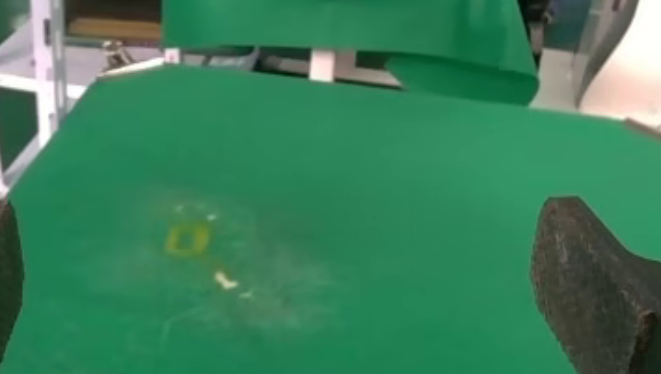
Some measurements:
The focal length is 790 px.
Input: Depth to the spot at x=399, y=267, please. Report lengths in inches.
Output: 25.7 inches or so.
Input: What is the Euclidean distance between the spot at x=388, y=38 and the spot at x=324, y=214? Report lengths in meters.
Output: It's about 1.077 meters.
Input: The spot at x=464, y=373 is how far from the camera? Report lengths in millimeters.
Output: 576 millimeters or so.
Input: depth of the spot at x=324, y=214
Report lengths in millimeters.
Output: Roughly 693 millimeters.
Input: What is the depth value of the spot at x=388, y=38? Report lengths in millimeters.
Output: 1709 millimeters or so.
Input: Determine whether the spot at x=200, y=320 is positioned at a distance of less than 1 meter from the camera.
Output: yes
